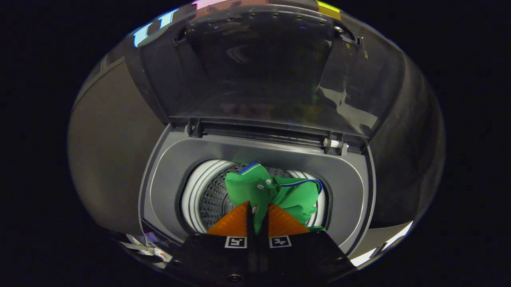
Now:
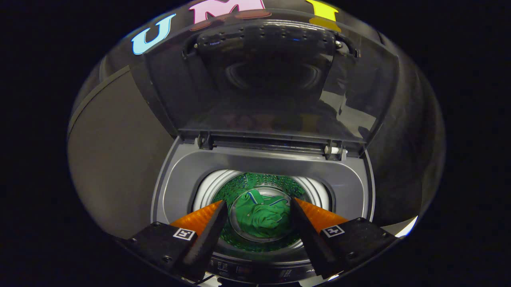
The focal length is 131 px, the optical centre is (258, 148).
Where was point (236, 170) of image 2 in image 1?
[228, 160]
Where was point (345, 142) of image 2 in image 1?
[346, 135]
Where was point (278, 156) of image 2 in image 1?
[273, 146]
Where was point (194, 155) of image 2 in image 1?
[185, 143]
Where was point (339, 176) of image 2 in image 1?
[338, 172]
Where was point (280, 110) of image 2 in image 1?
[276, 96]
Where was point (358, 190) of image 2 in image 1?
[358, 188]
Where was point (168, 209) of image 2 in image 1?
[155, 200]
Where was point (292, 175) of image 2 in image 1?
[287, 169]
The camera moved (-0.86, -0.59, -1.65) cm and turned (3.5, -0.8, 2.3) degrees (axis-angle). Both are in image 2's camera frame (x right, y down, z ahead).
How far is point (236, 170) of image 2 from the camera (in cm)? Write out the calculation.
Same point in image 1: (228, 160)
Lens distortion: small
Corrected for the turn = (228, 160) rotated by (-3.5, 0.8, -2.3) degrees = (230, 169)
Parallax in x = 230 - 236 = -6 px, too small to triangulate
Estimated depth ≈ 27.5 cm
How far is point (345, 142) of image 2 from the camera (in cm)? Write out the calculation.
Same point in image 1: (346, 135)
Lens distortion: too large to triangulate
Estimated depth ≈ 18.6 cm
